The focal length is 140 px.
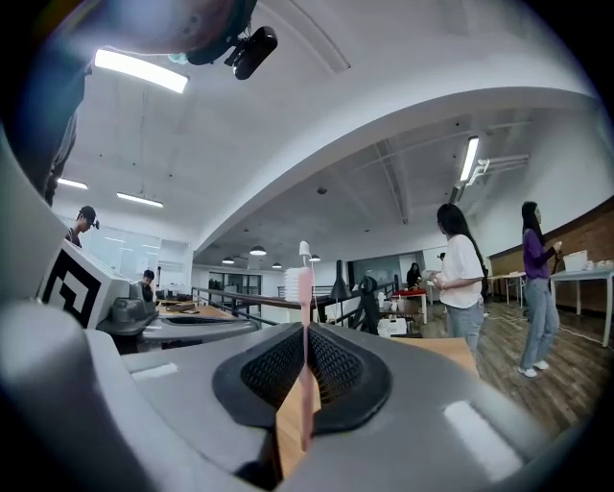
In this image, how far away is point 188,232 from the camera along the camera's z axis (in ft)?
12.728

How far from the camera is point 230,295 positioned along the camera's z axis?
67.40 inches

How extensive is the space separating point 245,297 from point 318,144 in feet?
5.508

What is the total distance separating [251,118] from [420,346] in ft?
10.528

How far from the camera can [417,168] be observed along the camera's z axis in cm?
255.1

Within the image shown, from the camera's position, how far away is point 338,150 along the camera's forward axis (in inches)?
41.03

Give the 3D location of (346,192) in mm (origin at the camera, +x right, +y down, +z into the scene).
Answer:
(1066, -1495, 3657)

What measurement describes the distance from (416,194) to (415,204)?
57.1cm

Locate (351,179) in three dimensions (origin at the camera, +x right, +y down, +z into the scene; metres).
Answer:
(1.063, -1.650, 3.172)

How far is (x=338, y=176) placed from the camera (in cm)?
310.8

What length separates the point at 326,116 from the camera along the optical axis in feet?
3.783

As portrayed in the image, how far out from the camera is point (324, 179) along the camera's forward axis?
321.1cm

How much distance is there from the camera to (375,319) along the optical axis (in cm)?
116.5

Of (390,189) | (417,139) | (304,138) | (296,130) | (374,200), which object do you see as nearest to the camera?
(304,138)

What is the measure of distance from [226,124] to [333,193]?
9.430ft

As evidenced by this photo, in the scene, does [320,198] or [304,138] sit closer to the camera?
[304,138]

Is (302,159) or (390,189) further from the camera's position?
(390,189)

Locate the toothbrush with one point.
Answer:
(304, 328)
